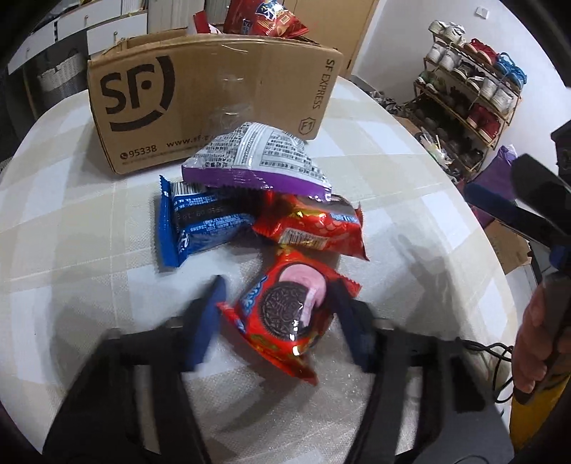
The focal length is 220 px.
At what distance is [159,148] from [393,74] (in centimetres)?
224.4

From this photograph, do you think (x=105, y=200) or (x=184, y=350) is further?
(x=105, y=200)

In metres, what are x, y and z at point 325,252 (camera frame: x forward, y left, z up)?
(0.160, -0.033, -0.021)

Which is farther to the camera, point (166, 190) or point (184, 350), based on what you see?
point (166, 190)

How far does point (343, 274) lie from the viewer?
0.15m

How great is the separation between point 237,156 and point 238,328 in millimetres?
91

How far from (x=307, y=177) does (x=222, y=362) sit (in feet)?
0.38

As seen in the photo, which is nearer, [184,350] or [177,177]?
[184,350]

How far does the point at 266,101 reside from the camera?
0.16 metres

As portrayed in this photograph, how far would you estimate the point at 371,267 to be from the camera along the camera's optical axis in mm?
163

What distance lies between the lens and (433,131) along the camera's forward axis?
113.3cm

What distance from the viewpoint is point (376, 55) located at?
1.59 m

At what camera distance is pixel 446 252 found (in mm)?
194

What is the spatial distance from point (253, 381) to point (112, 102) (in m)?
0.20

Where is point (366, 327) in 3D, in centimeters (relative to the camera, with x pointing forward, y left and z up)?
(7.5, -3.4, -4.1)

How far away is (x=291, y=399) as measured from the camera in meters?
0.10

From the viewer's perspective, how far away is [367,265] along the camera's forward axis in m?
0.16
